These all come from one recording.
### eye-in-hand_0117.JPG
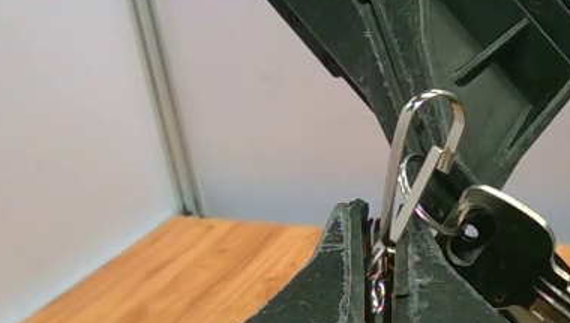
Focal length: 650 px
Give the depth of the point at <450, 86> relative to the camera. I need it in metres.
0.153 meters
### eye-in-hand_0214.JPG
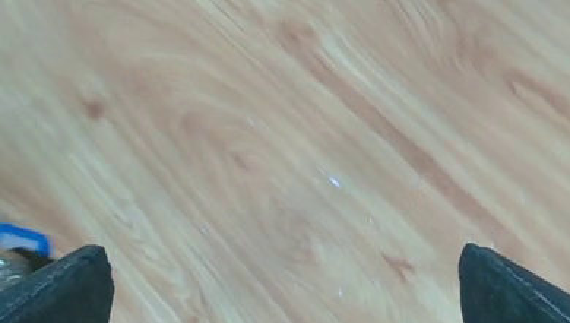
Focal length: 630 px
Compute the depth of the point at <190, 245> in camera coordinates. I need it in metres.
0.446 meters
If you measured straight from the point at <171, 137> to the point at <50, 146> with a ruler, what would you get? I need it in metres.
0.097 meters
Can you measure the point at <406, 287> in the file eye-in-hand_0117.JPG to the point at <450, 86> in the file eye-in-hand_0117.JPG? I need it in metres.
0.072 meters
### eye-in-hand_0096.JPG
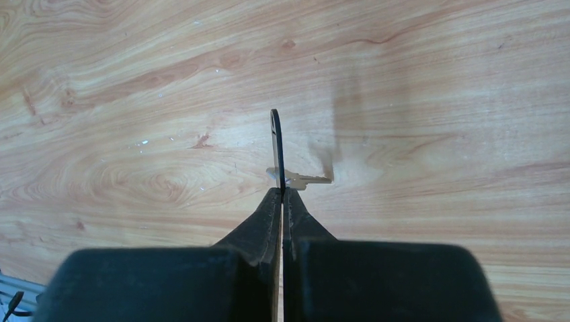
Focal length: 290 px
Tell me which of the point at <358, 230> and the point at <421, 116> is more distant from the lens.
the point at <358, 230>
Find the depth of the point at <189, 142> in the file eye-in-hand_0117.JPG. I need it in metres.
1.091 meters
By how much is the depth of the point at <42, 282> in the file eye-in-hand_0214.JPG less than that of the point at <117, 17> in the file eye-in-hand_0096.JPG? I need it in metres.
0.146 meters
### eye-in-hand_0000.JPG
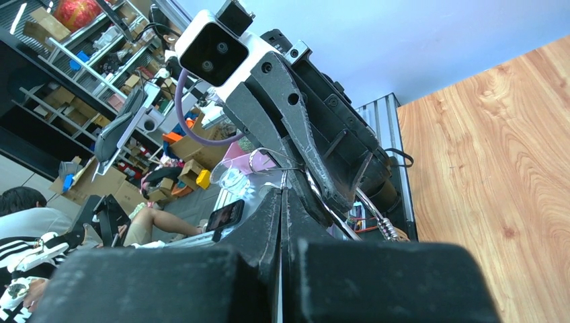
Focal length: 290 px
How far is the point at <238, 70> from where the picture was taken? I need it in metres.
0.227 meters
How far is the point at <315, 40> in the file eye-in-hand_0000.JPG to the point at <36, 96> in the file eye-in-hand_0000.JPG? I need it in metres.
4.348 meters
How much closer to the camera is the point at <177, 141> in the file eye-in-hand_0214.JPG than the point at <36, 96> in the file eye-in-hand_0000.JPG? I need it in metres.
3.114 meters
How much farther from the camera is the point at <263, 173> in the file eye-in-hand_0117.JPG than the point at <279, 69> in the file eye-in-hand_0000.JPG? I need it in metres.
0.849 meters
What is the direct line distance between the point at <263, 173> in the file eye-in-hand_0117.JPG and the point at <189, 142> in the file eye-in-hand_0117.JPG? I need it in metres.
0.139 meters
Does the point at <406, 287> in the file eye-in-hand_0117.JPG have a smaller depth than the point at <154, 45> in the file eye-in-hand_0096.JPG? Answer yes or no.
yes
